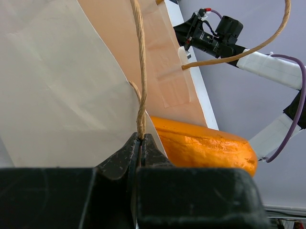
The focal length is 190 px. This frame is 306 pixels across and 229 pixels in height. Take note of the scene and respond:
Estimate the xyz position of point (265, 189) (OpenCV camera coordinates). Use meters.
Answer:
(0.491, 0.310, 0.783)

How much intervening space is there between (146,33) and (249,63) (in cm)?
42.1

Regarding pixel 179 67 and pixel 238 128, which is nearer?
pixel 179 67

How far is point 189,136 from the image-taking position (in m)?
0.155

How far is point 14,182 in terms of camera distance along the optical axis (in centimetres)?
3.2

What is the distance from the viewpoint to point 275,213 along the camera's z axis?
73.8 centimetres

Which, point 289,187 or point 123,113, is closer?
point 123,113

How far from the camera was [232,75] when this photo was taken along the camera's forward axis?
0.808 meters

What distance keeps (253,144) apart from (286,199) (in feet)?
1.361

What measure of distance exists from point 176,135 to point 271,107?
2.407 ft

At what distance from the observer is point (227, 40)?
1.826 feet

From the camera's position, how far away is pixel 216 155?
0.148 m

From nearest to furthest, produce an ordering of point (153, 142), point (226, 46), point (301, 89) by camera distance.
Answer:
1. point (153, 142)
2. point (301, 89)
3. point (226, 46)

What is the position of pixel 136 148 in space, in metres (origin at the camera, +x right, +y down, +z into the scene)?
(-0.007, 0.019, 0.108)

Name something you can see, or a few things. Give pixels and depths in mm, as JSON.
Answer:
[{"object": "loaf", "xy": [205, 145], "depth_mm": 151}]

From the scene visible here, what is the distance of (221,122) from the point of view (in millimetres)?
872

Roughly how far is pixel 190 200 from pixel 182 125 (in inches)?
6.41

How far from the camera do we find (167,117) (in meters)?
0.230
